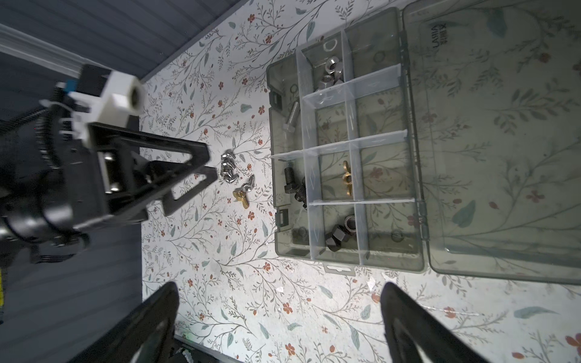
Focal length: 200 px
Input: Rotating the picture 90 degrees counterclockwise, which would sit farther left, the dividers at (351, 110) or the loose brass wing nut at (240, 199)?
Output: The dividers
Input: If the photo is flipped horizontally, on which side of the loose brass wing nut at (240, 199) would the dividers at (351, 110) appear: left or right?
Output: Left
Input: With x set to the dividers at (351, 110)'s center column, would img[:, x:] contain the loose brass wing nut at (240, 199)'s center?
Output: No
Input: If someone said the dividers at (351, 110) is farther from the camera than the loose brass wing nut at (240, 199), would they be right or wrong?
Output: Wrong
Input: If someone denied that the dividers at (351, 110) is nearer the camera than the loose brass wing nut at (240, 199), would they be right or wrong?
Output: Wrong
